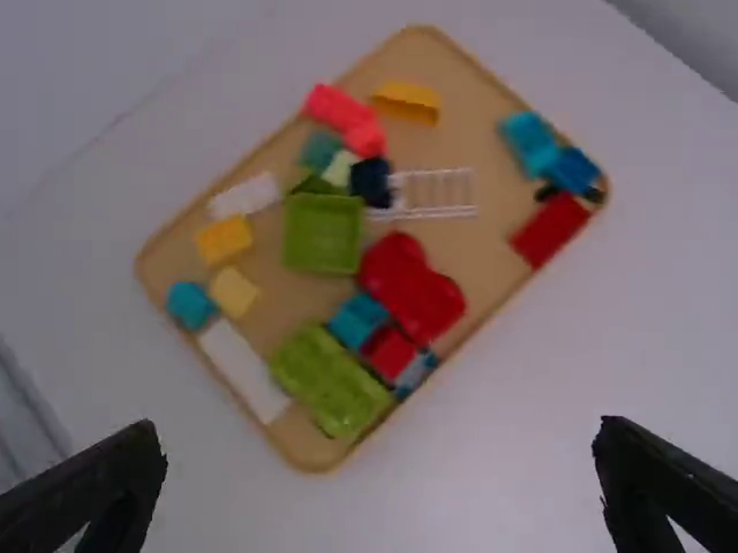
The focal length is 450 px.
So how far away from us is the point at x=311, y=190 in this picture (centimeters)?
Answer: 40.0 cm
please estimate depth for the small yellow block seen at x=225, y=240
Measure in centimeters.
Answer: 39.6 cm
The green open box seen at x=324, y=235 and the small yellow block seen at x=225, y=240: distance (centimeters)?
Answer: 9.2 cm
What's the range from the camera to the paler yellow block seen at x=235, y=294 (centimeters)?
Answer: 39.0 cm
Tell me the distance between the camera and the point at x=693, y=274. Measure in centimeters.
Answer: 39.5 cm
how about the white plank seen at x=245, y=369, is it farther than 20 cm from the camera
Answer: Yes
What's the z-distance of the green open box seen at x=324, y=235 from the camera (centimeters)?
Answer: 37.7 cm
